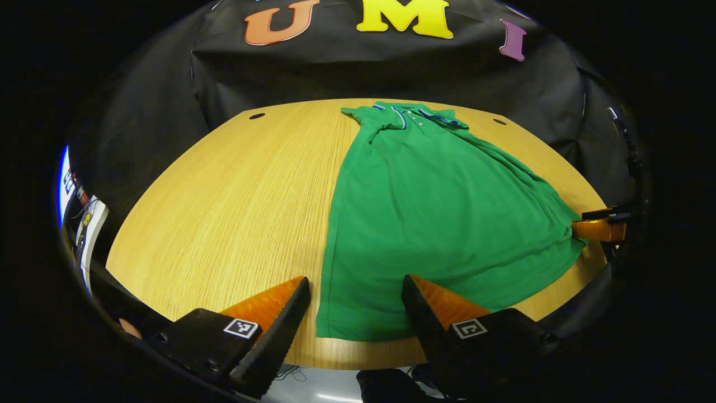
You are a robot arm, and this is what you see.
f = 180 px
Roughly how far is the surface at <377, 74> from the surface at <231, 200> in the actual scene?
58.6 cm
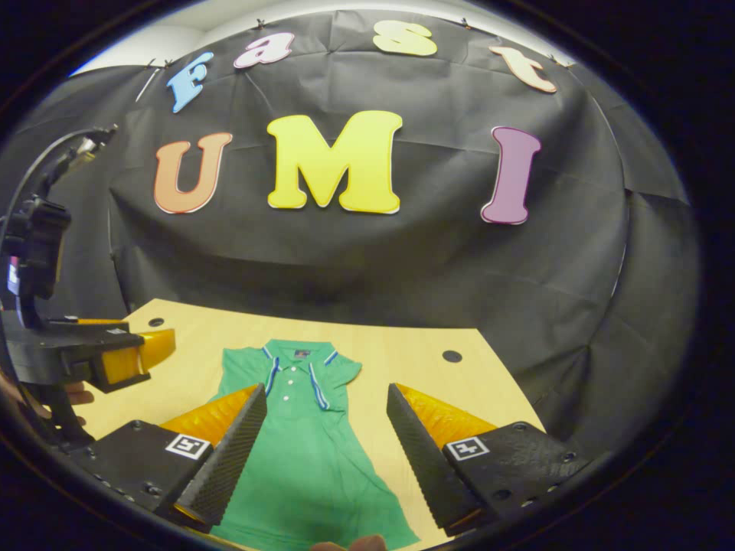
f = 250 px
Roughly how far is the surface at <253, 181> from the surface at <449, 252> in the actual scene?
56.6 cm
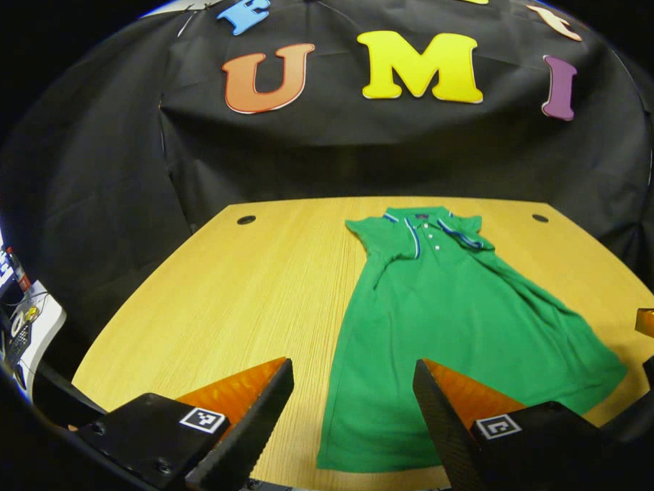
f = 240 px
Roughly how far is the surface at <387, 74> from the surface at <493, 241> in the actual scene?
52.0 cm
